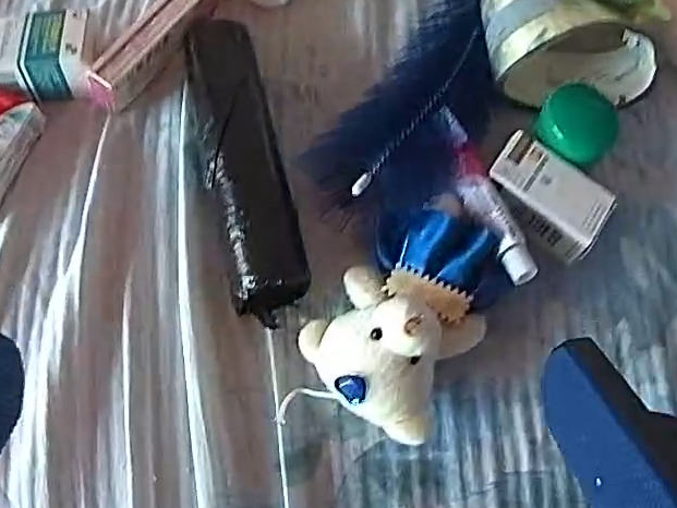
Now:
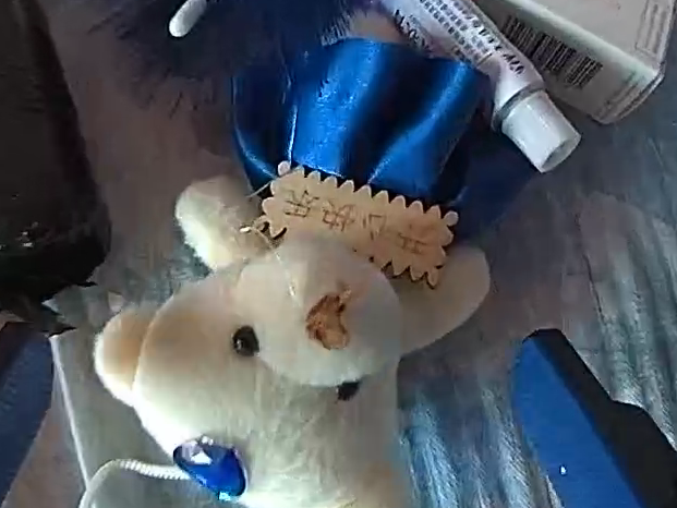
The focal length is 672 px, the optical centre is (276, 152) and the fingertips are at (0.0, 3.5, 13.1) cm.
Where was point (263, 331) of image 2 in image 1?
[385, 330]
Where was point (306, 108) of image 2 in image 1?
[411, 240]
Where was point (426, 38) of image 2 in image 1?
[473, 213]
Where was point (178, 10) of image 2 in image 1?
[356, 181]
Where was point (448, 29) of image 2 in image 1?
[484, 210]
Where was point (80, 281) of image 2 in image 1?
[290, 304]
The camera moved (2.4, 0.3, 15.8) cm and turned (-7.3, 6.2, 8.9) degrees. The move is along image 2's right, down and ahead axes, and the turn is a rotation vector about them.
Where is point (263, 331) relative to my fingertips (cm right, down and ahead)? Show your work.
In image 1: (385, 330)
Lens distortion: too large to triangulate
Depth by eye ≈ 10.3 cm
Right of the camera = (x − centre x) × depth ÷ focal length = (263 − 276) × 10.3 ÷ 672 = -0.2 cm
Down from the camera = (y − centre y) × depth ÷ focal length = (331 − 152) × 10.3 ÷ 672 = 2.7 cm
Offset = (right, down, depth) − fingertips = (-0.2, 2.7, 10.3) − (0.0, 3.5, 13.1) = (-0.2, -0.8, -2.8) cm
Between the fingers? maybe
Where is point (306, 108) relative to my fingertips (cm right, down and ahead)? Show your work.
In image 1: (411, 240)
Lens distortion: too large to triangulate
Depth by eye ≈ 13.7 cm
Right of the camera = (x − centre x) × depth ÷ focal length = (306 − 276) × 13.7 ÷ 672 = 0.6 cm
Down from the camera = (y − centre y) × depth ÷ focal length = (108 − 152) × 13.7 ÷ 672 = -0.9 cm
Offset = (right, down, depth) − fingertips = (0.6, -0.9, 13.7) − (0.0, 3.5, 13.1) = (0.6, -4.4, 0.6) cm
Between the fingers? no
